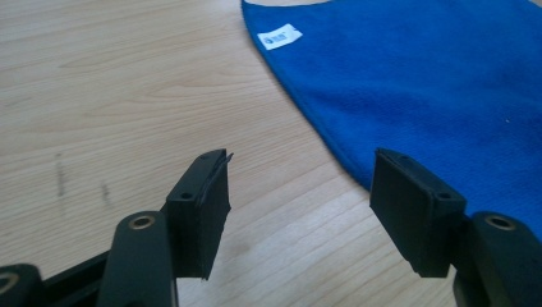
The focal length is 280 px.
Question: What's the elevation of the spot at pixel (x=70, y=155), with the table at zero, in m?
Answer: 0.000 metres.

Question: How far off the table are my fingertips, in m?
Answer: 0.044 metres.

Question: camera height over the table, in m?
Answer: 0.142 metres.

